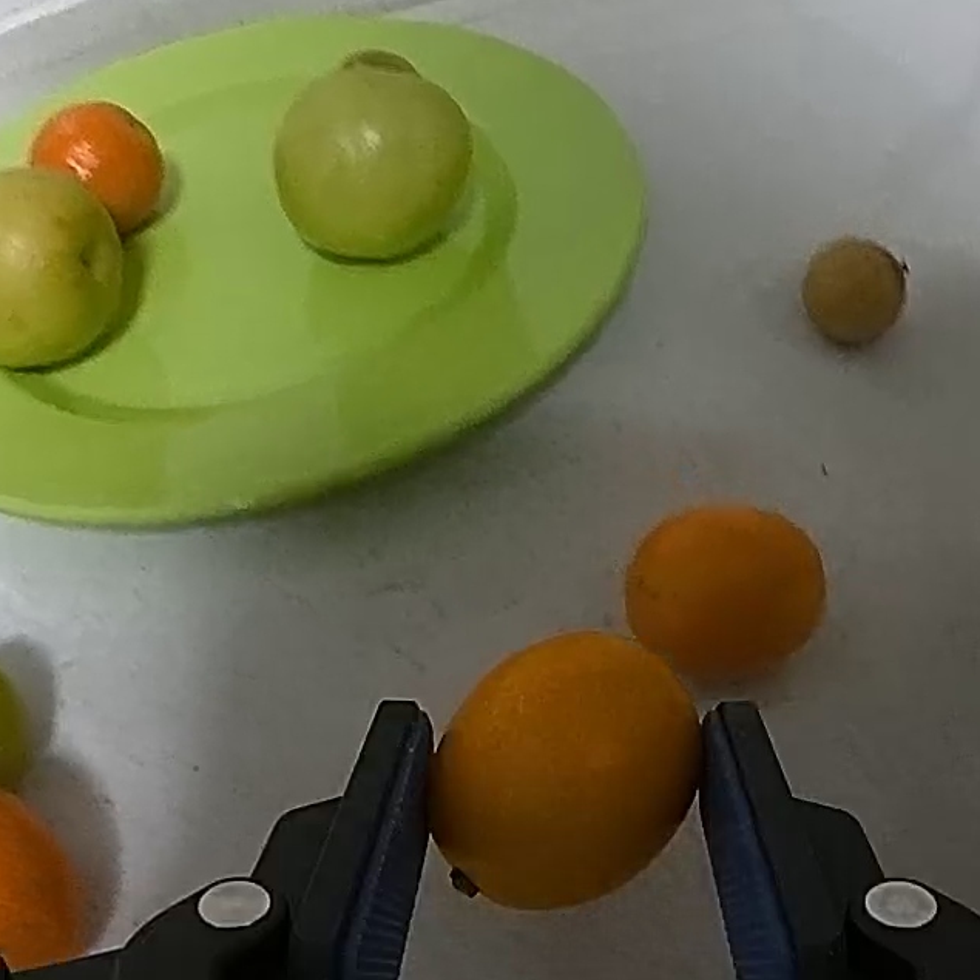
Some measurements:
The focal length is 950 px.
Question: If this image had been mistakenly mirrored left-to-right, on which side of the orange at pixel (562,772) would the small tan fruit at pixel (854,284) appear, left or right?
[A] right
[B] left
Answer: B

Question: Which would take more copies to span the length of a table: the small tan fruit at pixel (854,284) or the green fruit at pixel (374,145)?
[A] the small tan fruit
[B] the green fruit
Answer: A

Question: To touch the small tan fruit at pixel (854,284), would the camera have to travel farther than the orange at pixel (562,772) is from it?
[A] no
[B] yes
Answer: B

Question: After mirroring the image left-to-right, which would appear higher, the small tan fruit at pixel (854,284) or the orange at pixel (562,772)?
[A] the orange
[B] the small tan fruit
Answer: B

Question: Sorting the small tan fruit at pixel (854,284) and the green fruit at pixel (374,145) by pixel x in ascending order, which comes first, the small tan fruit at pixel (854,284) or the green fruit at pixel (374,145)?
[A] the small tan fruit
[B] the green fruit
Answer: B

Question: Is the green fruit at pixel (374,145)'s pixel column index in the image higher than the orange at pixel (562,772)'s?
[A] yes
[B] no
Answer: B

